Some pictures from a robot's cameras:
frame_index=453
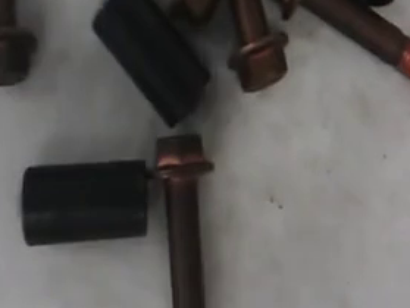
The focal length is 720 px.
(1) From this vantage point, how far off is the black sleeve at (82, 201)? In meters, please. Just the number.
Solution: 0.191
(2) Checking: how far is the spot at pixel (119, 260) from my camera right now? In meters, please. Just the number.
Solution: 0.208
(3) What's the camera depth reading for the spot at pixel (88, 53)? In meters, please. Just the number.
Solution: 0.211
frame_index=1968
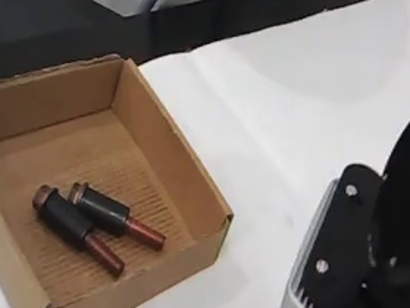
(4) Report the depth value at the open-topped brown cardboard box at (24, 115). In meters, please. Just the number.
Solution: 0.497
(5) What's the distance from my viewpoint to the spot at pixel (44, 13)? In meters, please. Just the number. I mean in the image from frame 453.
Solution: 0.210
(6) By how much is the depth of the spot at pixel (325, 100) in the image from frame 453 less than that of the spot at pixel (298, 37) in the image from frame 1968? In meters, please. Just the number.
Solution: 0.461
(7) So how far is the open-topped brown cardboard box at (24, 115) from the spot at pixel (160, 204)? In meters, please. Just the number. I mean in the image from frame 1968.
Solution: 0.106
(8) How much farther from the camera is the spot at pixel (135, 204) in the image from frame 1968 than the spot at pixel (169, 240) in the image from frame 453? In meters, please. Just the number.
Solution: 0.286
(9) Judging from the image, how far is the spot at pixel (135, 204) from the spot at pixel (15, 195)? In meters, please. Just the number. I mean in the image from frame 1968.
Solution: 0.074
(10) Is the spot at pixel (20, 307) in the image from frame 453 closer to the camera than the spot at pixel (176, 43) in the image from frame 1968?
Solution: yes
